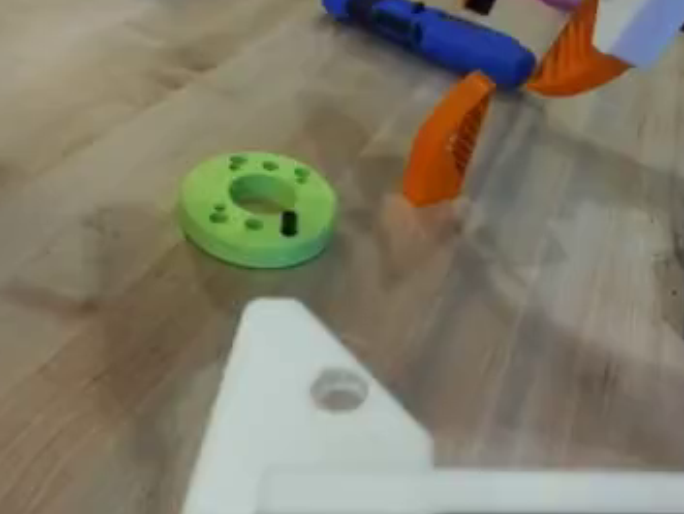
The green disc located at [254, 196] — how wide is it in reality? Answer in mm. 86 millimetres.
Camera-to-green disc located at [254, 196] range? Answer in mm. 428 millimetres.
